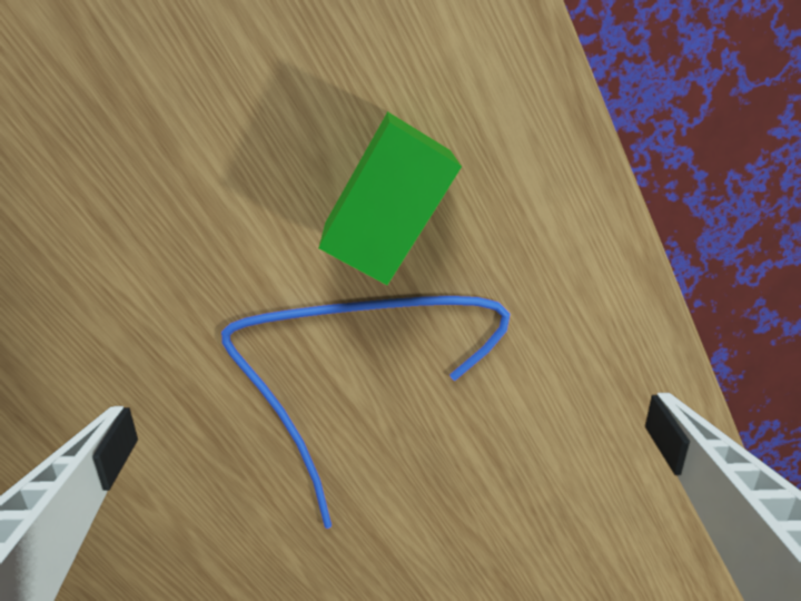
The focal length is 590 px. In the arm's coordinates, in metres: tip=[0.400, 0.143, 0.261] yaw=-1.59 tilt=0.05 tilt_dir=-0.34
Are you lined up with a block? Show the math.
Block: at (388, 199)
Going straight down, the gripper lands at: (382, 202)
Gap right in the image ≈ 0.003 m
Gap up in the image ≈ 0.001 m
Image right, in the arm's axes = (cos(yaw), sin(yaw)) = (cos(-1.59), sin(-1.59)) = (-0.019, -1.000)
Image up, in the arm's axes = (-sin(yaw), cos(yaw)) = (1.000, -0.019)
Move = gap right × image right + gap up × image up = 0.003 × (-0.019, -1.000) + 0.001 × (1.000, -0.019) = (0.001, -0.003) m
Goal = tip + move = (0.400, 0.143) + (0.001, -0.003) = (0.401, 0.140) m
Length of the move = √(0.001² + (-0.003)²) = 0.003 m
Lined up (within 0.02 m)? 0.003 < 0.02, so yes
